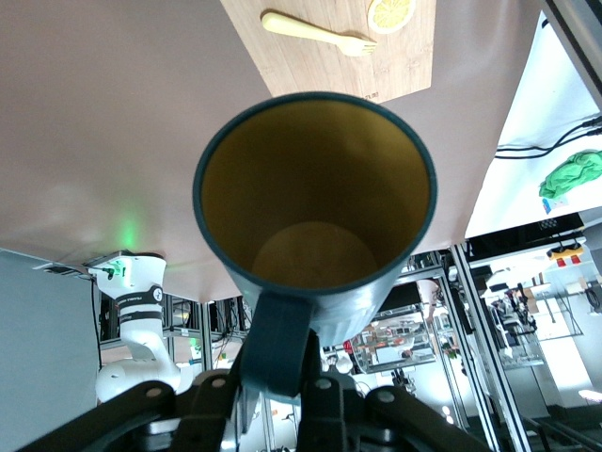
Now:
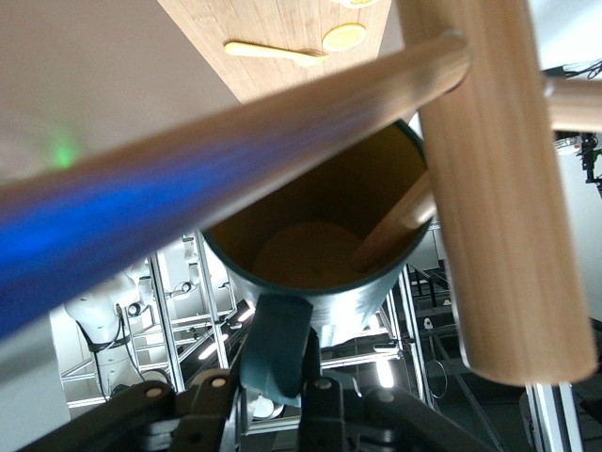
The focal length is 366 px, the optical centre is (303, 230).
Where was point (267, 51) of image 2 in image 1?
[308, 29]
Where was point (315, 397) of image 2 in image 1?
on the gripper
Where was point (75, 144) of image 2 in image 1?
[129, 188]
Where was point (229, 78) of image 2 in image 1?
[273, 81]
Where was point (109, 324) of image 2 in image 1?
hidden
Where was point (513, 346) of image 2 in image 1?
out of view
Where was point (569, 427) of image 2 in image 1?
out of view
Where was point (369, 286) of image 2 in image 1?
moved
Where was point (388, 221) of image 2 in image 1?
moved
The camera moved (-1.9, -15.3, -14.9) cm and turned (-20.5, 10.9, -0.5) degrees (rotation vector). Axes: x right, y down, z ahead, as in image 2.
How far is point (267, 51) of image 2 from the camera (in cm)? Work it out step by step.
Same point in image 1: (308, 29)
Lens distortion: small
Corrected for the turn = (308, 29) rotated by (20.5, -10.9, 0.5) degrees = (229, -203)
Disparity in y = -203 − 51 = -254 px
Pixels from centre = -203 − 230 = -433 px
Depth = (focal length × move down − pixels from centre × move ahead) ÷ disparity = (366 × (-15.3) − (-433) × (-14.9)) ÷ (-254) = (-5599.8 − 6451.7) ÷ (-254) = -12051.5 ÷ (-254) = 47.4 cm
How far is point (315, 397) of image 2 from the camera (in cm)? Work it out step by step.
Same point in image 1: it moves with the camera, so can't triangulate
Depth by eye ≈ 11.0 cm
